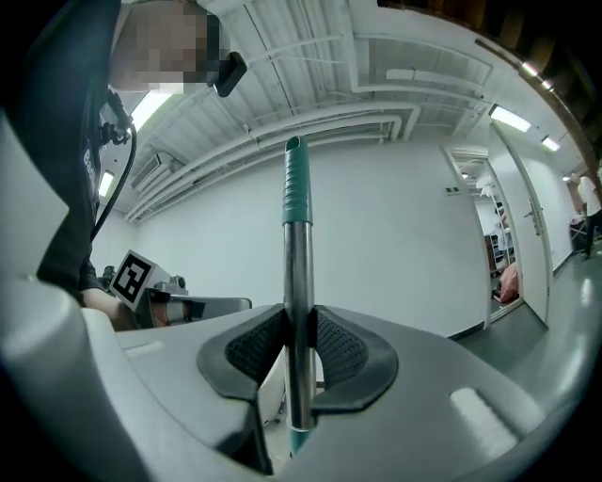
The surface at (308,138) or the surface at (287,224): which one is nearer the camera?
the surface at (287,224)
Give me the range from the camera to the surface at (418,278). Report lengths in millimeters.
Maybe 958 mm.
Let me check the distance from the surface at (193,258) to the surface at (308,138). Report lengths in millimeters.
2108 mm or so.
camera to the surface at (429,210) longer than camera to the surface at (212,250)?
No
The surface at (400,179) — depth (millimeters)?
The camera is 1190 mm from the surface at (400,179).
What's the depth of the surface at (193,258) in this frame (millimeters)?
The depth is 1670 mm.
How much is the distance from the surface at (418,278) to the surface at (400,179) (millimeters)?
Best guess: 942 mm.
